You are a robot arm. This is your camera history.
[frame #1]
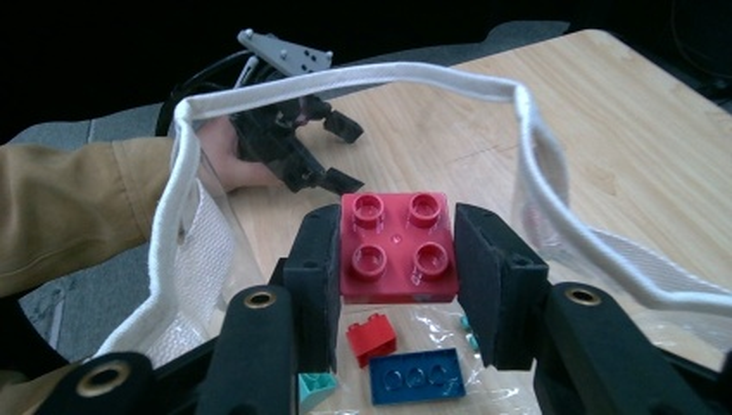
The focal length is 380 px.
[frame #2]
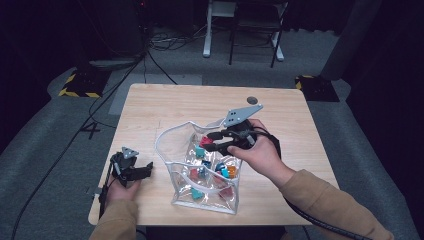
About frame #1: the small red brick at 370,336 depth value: 0.263 m
